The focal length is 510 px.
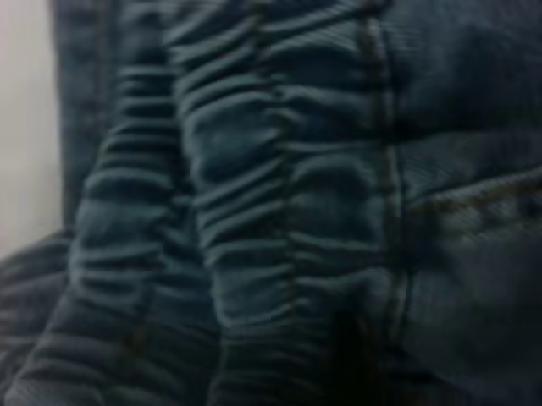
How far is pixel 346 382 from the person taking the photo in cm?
9.2
